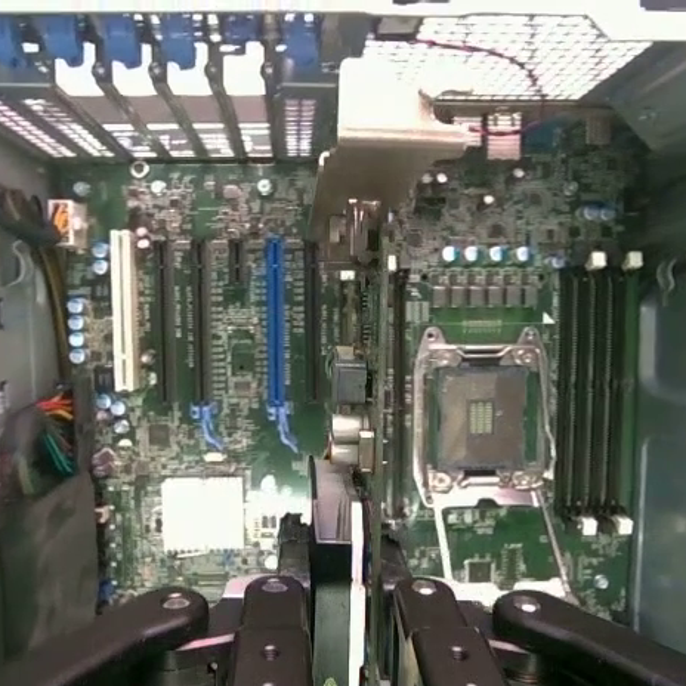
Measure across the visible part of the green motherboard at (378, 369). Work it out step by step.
True size ≈ 30.5 cm
Edge pixels: (92, 369), (632, 369)
Apparent size = 632 - 92 = 540 px
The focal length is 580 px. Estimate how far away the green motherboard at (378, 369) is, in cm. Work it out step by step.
Distance from the camera = focal length * true size / apparent size = 580 * 30.5 / 540 = 32.8 cm
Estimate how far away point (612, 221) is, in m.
0.33
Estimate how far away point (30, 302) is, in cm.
29.4
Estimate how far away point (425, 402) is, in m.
0.33
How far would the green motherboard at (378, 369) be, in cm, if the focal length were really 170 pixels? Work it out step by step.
Distance from the camera = focal length * true size / apparent size = 170 * 30.5 / 540 = 9.6 cm
